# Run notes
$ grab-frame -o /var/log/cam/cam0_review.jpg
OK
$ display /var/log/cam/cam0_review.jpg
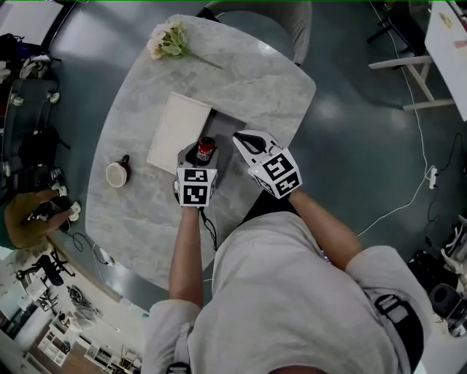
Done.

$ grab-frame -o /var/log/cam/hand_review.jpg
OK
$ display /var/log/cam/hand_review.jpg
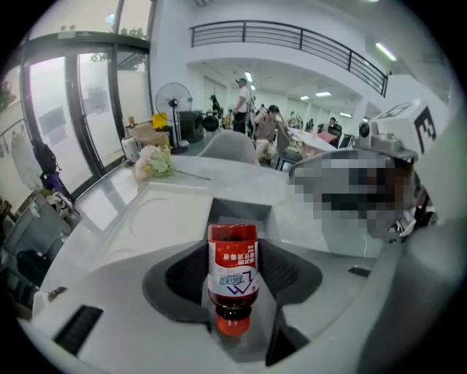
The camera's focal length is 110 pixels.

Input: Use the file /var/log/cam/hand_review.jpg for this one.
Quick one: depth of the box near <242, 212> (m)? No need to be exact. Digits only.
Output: 0.2
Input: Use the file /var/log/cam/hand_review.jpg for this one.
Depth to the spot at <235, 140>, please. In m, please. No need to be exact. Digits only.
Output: 0.7
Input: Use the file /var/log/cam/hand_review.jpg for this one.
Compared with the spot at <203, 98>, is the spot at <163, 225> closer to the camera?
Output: Yes.
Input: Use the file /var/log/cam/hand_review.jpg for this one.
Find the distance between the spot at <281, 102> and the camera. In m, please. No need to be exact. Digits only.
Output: 5.0
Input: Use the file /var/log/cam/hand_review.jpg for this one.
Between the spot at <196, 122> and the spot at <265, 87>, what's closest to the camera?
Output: spot at <196, 122>
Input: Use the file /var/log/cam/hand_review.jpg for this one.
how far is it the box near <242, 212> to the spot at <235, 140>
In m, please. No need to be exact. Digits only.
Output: 0.6
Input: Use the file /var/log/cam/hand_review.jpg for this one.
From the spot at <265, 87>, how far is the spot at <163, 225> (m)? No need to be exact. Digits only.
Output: 7.2
